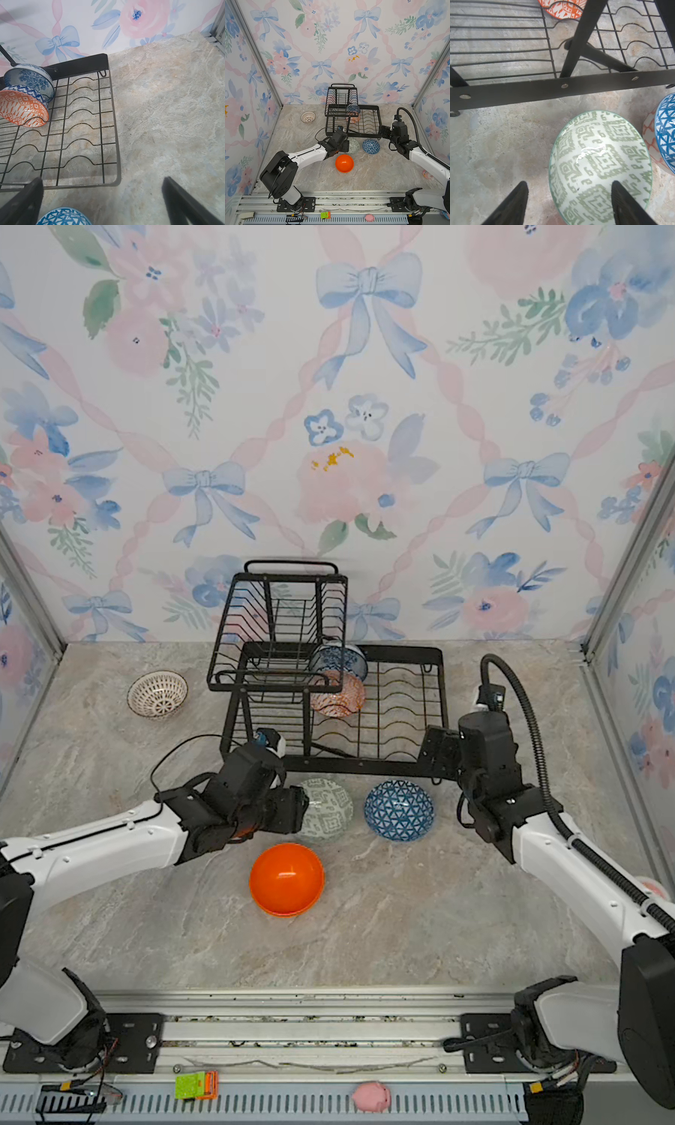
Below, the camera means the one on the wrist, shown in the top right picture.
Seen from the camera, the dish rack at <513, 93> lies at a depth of 0.13 metres.
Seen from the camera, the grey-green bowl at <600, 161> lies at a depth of 0.18 metres.
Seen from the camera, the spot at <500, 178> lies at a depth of 0.16 metres.
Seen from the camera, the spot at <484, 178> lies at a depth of 0.16 metres.
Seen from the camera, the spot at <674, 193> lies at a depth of 0.20 metres.
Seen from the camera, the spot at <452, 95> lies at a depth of 0.12 metres.
